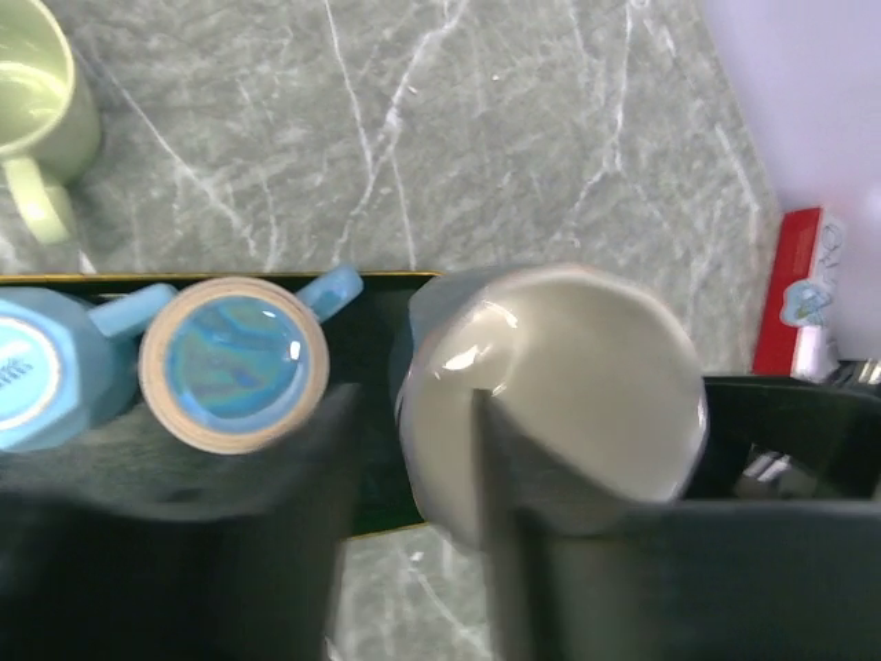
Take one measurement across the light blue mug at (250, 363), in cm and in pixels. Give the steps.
Actual size ≈ 8.4 cm
Edge pixels: (141, 374), (328, 356)
Apparent size = √((328 − 141)² + (374 − 356)²) = 188 px
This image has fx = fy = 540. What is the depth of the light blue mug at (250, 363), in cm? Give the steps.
Distance from the camera = focal length × actual size ÷ apparent size = 540 × 8.4 ÷ 188 = 24.1 cm
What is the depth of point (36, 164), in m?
0.26
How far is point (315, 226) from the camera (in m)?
0.38
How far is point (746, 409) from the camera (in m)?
0.15
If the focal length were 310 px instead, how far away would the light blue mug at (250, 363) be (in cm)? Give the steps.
Distance from the camera = focal length × actual size ÷ apparent size = 310 × 8.4 ÷ 188 = 13.9 cm
